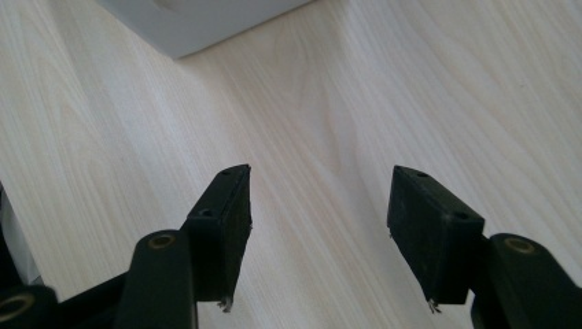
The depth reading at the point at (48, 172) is 9 inches.
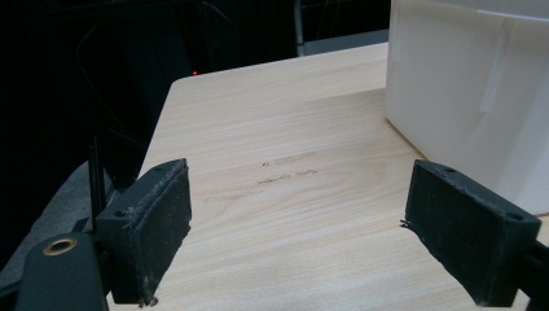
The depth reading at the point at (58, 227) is 45 inches.
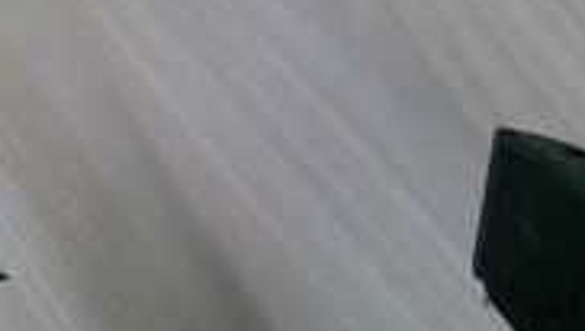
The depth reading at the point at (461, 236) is 7 inches.
